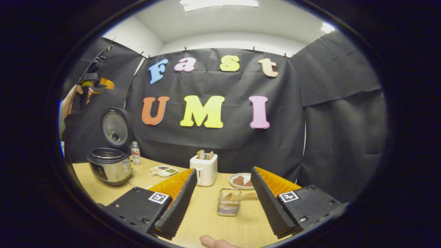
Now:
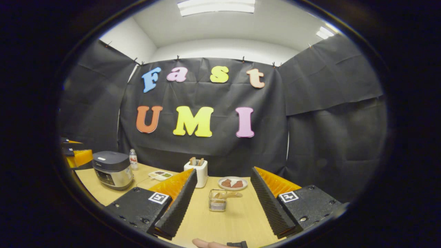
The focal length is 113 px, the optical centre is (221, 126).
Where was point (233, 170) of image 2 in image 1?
[246, 166]
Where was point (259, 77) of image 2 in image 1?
[272, 66]
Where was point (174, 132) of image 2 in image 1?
[181, 123]
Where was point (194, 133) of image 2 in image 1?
[203, 124]
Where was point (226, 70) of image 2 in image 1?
[237, 59]
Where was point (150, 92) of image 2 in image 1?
[157, 83]
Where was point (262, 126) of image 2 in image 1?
[278, 117]
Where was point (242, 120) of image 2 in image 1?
[256, 109]
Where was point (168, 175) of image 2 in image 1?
[173, 170]
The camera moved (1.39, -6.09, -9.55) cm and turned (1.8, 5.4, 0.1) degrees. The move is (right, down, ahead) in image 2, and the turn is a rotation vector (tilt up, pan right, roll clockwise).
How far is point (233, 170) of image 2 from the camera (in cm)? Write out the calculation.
Match in image 1: (246, 166)
Lens distortion: too large to triangulate
Depth by eye ≈ 95.0 cm
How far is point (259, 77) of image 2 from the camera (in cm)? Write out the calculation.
Match in image 1: (272, 66)
Lens distortion: too large to triangulate
Depth by eye ≈ 111.2 cm
